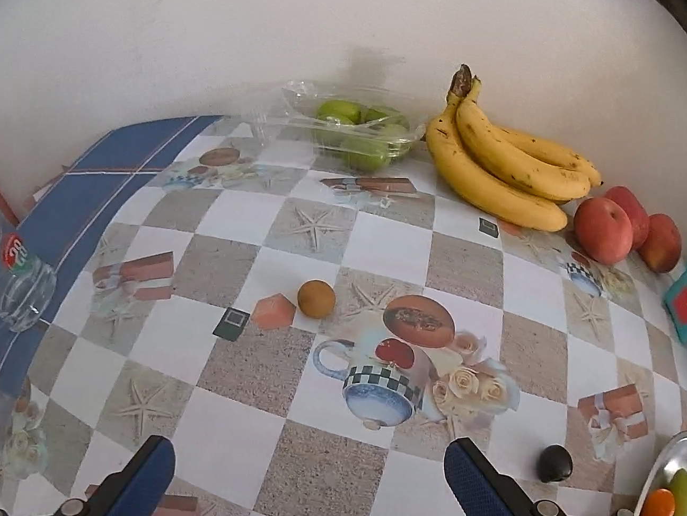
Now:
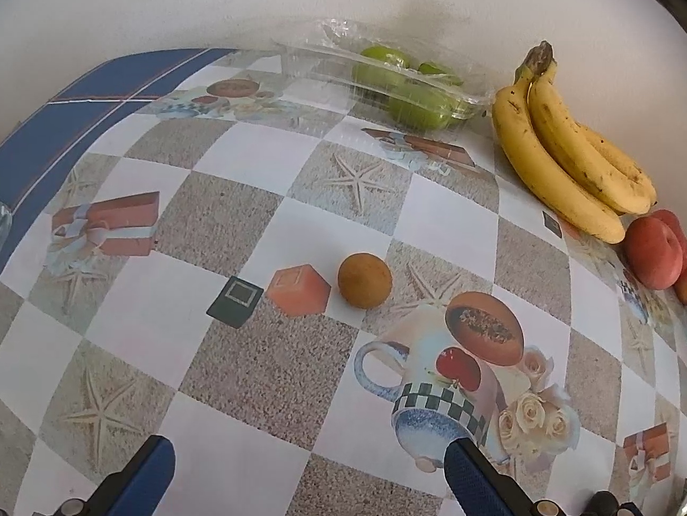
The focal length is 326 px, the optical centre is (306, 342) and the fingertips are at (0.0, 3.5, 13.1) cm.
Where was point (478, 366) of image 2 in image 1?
[411, 349]
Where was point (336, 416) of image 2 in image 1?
[302, 393]
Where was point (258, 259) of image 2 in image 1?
[245, 294]
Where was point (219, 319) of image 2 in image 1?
[221, 336]
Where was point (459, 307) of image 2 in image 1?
[394, 309]
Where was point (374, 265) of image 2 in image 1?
[320, 288]
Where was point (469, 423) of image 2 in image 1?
[406, 392]
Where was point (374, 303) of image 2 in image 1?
[324, 315]
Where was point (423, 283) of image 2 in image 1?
[364, 295]
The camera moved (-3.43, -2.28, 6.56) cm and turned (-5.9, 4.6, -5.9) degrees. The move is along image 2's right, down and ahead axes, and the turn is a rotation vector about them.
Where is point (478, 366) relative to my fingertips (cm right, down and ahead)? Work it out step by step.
In image 1: (411, 349)
Lens distortion: too large to triangulate
Estimated depth ~ 15.0 cm
Right of the camera ~ 8.8 cm
Down from the camera ~ 1.2 cm
Offset = (right, down, depth) - fingertips = (8.8, 1.2, 15.0) - (0.0, 3.5, 13.1) = (8.8, -2.3, 1.9) cm
Would closing now pinch that exact spot? no
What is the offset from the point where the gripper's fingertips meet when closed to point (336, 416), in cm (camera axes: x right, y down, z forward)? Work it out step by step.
In image 1: (302, 393)
Lens distortion: small
Without the rotation = (302, 393) rotated by (5.9, -4.6, 5.9) degrees = (272, 357)
Disparity in x = 272 - 336 = -64 px
Pixels from centre = 272 - 306 = -34 px
Depth = (focal length * move right - pixels from centre * move ahead) / disparity = (326 * (-3.43) - (-34) * 6.56) / (-64) = (-1118.18 - (-223.04)) / (-64) = -895.14 / (-64) = 14.0 cm
Right of the camera = (x - centre x) * depth / focal length = (336 - 306) * 14.0 / 326 = 1.3 cm
Down from the camera = (y - centre y) * depth / focal length = (416 - 342) * 14.0 / 326 = 3.2 cm
Offset = (right, down, depth) - fingertips = (1.3, 3.2, 14.0) - (0.0, 3.5, 13.1) = (1.3, -0.3, 0.9) cm
Would closing now pinch that exact spot? maybe
